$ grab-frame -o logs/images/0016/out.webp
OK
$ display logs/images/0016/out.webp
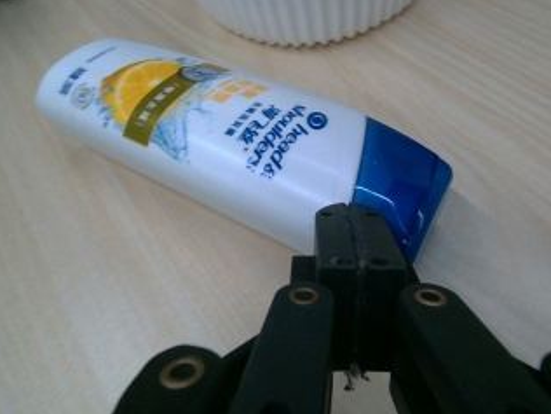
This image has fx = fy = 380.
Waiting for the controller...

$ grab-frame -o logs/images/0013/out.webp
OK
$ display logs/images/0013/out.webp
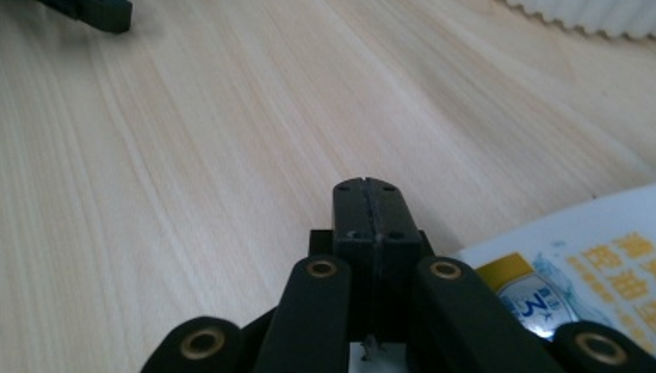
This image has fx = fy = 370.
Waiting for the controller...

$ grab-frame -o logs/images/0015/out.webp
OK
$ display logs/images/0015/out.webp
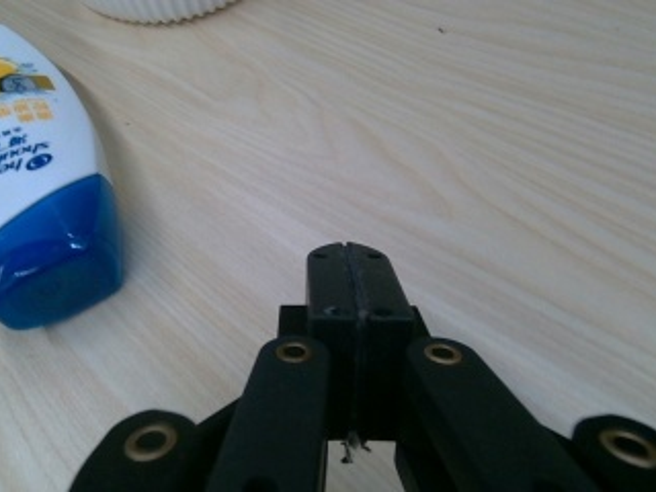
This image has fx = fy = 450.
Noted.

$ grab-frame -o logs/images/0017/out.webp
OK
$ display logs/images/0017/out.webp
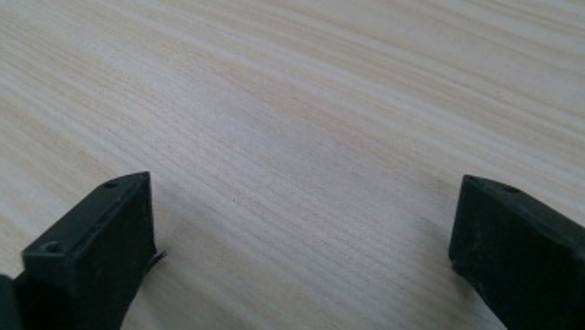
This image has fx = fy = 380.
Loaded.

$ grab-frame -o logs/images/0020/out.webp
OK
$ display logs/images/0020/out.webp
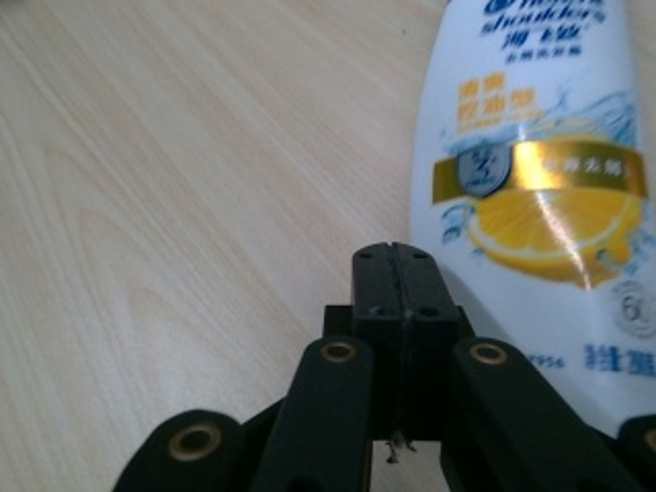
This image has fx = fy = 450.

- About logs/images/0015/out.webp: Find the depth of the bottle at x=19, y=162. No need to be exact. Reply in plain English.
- The bottle at x=19, y=162 lies at roughly 16 centimeters from the camera.
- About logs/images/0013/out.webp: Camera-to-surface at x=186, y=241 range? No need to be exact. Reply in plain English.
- Seen from the camera, the surface at x=186, y=241 lies at a depth of 14 centimeters.
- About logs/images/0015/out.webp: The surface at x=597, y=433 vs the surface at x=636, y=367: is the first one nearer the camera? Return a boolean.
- true
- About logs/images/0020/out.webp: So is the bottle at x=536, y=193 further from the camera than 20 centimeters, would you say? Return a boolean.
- false
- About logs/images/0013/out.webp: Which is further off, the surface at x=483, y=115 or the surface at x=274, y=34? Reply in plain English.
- Between the surface at x=483, y=115 and the surface at x=274, y=34, the one lying at greater depth is the surface at x=274, y=34.
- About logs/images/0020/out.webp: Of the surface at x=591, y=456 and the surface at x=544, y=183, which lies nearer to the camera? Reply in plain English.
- Checking the surface at x=591, y=456 against the surface at x=544, y=183, the one with less depth is the surface at x=591, y=456.
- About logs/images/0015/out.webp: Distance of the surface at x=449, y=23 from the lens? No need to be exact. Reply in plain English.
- Judging by eye, the surface at x=449, y=23 is 25 centimeters from the camera.
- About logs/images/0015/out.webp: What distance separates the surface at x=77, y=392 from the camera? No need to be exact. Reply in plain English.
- The distance from the camera to the surface at x=77, y=392 comes out to 15 centimeters.
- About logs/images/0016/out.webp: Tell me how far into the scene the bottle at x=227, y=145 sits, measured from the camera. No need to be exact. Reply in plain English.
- The camera sees the bottle at x=227, y=145 at a depth of 13 centimeters.
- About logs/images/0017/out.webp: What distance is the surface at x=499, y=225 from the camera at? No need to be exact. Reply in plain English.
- Measured from the camera, the surface at x=499, y=225 is 8 centimeters away.
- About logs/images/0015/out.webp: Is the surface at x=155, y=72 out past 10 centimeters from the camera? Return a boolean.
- true
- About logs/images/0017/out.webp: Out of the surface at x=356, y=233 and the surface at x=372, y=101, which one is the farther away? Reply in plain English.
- Of the two, the surface at x=356, y=233 and the surface at x=372, y=101, the farther is the surface at x=372, y=101.
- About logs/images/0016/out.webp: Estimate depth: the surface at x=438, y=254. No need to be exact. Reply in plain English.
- From where the picture was taken, the surface at x=438, y=254 is about 13 centimeters away.
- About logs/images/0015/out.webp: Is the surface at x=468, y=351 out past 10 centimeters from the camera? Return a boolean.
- false
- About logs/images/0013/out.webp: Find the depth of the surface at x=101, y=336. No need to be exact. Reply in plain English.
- Along the camera's viewing axis, the surface at x=101, y=336 is 13 centimeters out.
